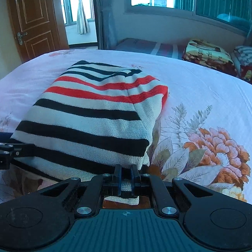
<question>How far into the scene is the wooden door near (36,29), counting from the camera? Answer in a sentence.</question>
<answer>The wooden door near (36,29) lies at roughly 134.1 centimetres from the camera.</answer>
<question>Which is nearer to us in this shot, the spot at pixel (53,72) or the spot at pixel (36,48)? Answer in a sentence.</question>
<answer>From the camera's viewpoint, the closer of the spot at pixel (53,72) and the spot at pixel (36,48) is the spot at pixel (53,72).</answer>
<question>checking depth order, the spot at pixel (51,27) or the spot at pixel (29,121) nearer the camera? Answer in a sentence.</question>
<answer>Of the spot at pixel (51,27) and the spot at pixel (29,121), nearest the camera position is the spot at pixel (29,121).</answer>
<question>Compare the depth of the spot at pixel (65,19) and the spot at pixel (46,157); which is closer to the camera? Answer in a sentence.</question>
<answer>Between the spot at pixel (65,19) and the spot at pixel (46,157), the lens is nearest to the spot at pixel (46,157).</answer>
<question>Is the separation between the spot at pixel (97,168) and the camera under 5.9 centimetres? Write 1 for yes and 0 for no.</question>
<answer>0</answer>
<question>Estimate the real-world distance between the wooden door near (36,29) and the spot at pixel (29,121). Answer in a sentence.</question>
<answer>The distance of the wooden door near (36,29) from the spot at pixel (29,121) is about 206.5 centimetres.</answer>
